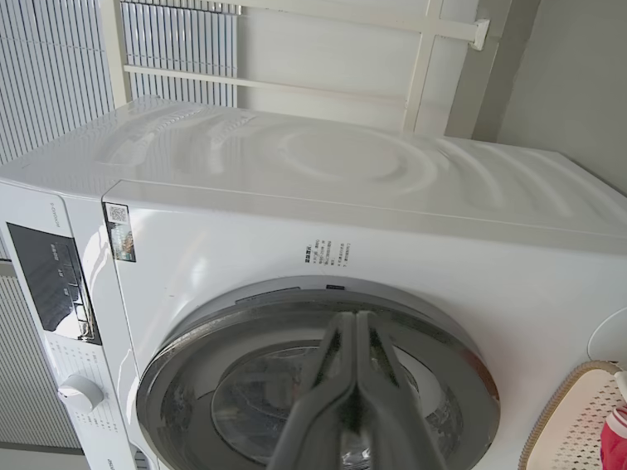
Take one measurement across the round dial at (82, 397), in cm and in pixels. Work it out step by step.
Real size ~ 5.5 cm
Edges: (66, 379), (93, 409)
Apparent size = sqrt((93 - 66)**2 + (409 - 379)**2) = 40 px
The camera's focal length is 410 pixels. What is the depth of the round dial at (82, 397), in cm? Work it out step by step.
Distance from the camera = focal length * real size / apparent size = 410 * 5.5 / 40 = 56.4 cm
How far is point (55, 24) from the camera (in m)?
1.235
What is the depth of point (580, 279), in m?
0.464
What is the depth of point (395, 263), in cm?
45.0
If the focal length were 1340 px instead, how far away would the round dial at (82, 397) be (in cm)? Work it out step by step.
Distance from the camera = focal length * real size / apparent size = 1340 * 5.5 / 40 = 184.2 cm
